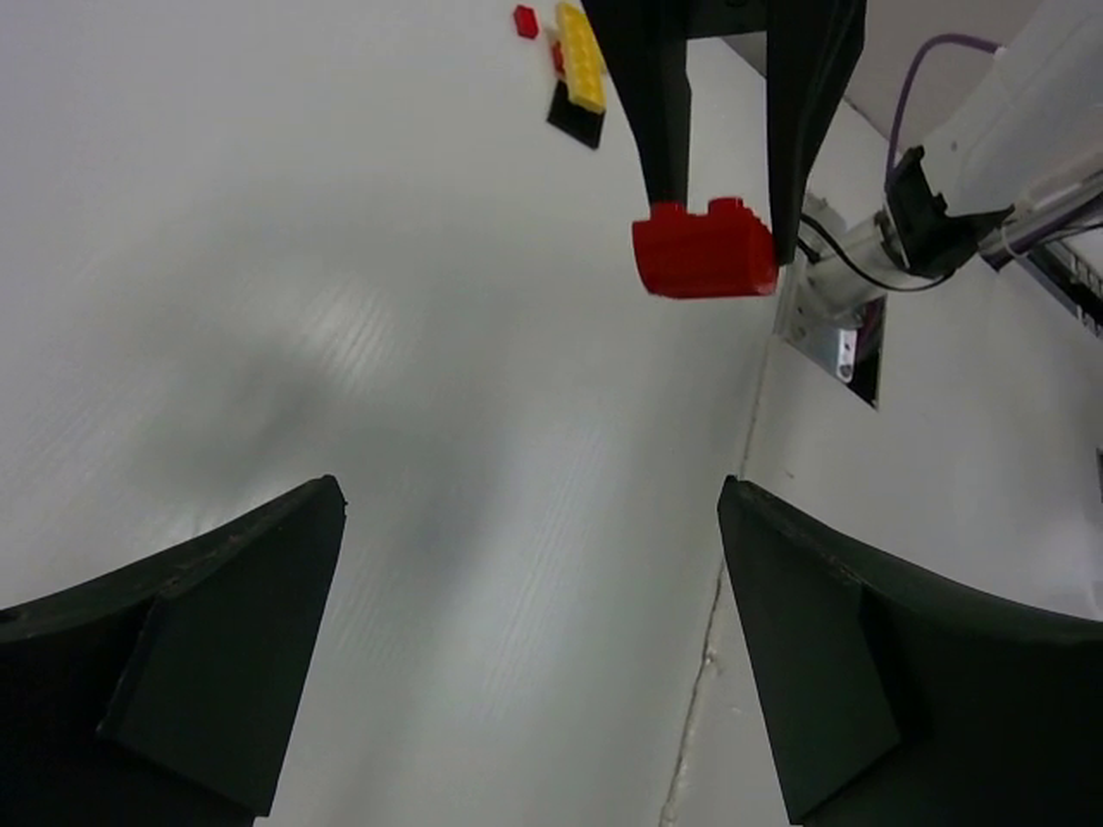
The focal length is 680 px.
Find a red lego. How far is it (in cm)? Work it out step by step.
Position in the image: (704, 250)
Opposite edges: (635, 256), (773, 243)
Size in the image = sqrt((773 - 635)^2 + (256 - 243)^2) = 139 px
Real size: about 3.8 cm
Distance from the camera = focal length * real size / size in the image = 680 * 3.8 / 139 = 18.6 cm
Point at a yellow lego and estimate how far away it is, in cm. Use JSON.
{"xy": [583, 61], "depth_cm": 54.8}
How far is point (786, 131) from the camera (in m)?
0.19
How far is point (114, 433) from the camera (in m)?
0.31
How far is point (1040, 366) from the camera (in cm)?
82.3
